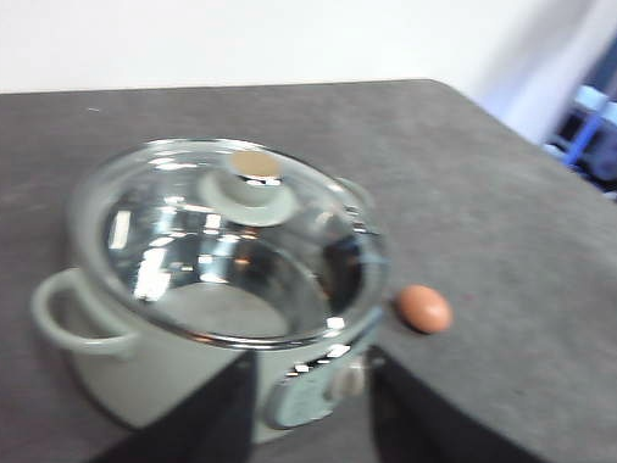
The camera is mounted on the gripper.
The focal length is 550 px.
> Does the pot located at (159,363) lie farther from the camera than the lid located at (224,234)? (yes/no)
no
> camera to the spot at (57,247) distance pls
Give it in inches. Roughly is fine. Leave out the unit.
21
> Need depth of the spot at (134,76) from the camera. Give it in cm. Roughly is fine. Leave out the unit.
82
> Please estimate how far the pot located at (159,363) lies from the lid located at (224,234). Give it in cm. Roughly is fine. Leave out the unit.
18
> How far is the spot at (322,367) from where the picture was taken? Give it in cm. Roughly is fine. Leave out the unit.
37
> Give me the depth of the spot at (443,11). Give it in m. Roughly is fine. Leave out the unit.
1.06
